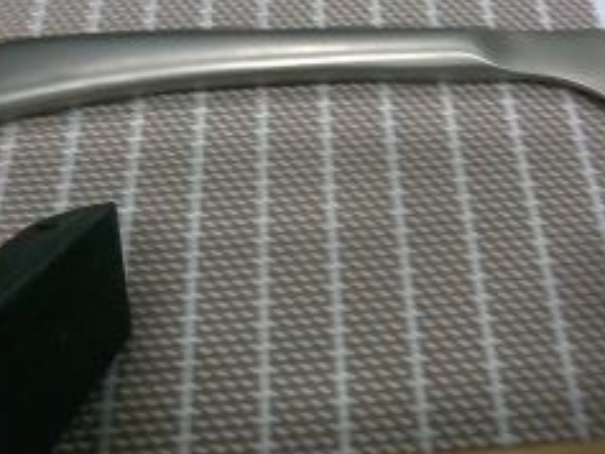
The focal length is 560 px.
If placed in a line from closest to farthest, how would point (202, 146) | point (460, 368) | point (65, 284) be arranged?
1. point (65, 284)
2. point (460, 368)
3. point (202, 146)

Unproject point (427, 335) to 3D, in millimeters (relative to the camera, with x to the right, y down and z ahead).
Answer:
(22, 19, 95)

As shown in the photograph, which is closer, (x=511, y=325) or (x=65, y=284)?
(x=65, y=284)

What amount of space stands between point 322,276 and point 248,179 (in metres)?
0.025

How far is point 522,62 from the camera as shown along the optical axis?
0.365 ft

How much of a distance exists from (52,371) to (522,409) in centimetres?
7.0

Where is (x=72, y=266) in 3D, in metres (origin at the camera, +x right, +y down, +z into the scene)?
(-0.029, 0.005, 0.074)

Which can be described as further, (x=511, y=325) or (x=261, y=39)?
(x=261, y=39)

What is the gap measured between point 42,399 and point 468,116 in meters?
0.089

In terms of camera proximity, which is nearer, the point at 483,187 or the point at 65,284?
the point at 65,284

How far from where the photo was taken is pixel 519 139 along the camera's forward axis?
109mm

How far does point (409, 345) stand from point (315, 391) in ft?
0.058

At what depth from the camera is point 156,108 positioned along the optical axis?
118 mm

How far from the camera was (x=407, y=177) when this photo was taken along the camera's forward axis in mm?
107

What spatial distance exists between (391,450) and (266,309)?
0.102 feet

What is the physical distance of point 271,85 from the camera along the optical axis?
0.384 feet

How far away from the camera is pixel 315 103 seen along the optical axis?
11.5cm

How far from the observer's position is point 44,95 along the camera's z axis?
0.375ft

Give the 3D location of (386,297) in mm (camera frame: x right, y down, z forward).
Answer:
(15, 12, 98)

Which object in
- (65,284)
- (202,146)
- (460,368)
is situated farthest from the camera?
(202,146)

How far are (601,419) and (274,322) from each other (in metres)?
0.057

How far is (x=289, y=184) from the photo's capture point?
10.8 cm

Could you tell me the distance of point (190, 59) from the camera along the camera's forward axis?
0.115 m
